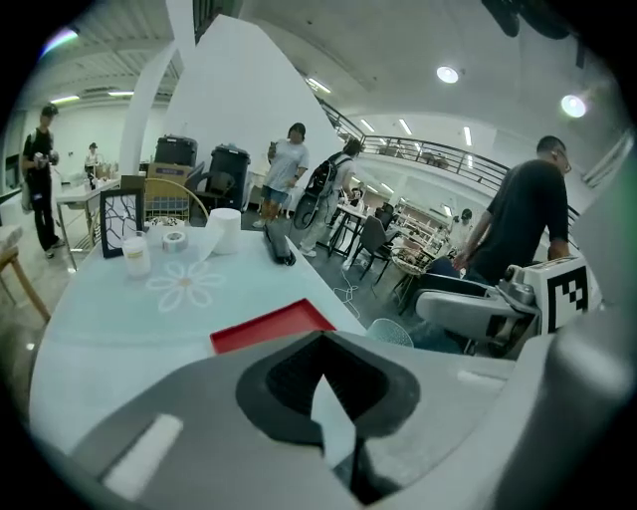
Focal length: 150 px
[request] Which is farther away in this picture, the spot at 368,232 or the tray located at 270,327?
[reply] spot at 368,232
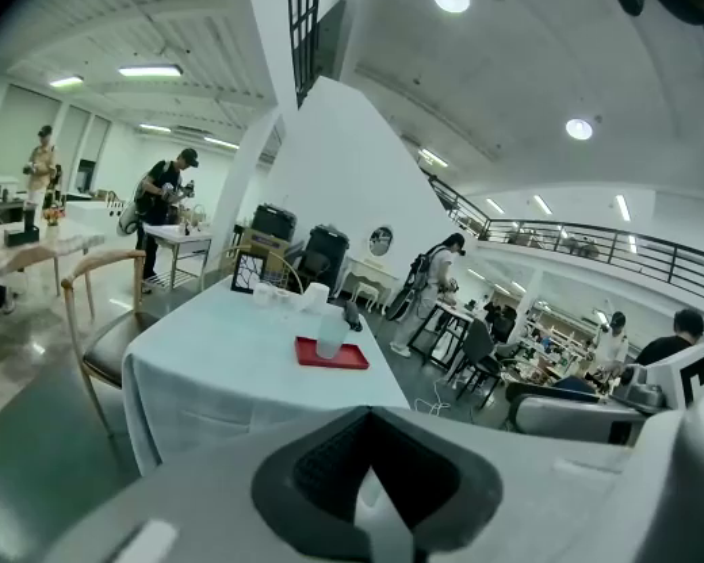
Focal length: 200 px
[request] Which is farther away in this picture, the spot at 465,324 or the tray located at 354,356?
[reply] spot at 465,324
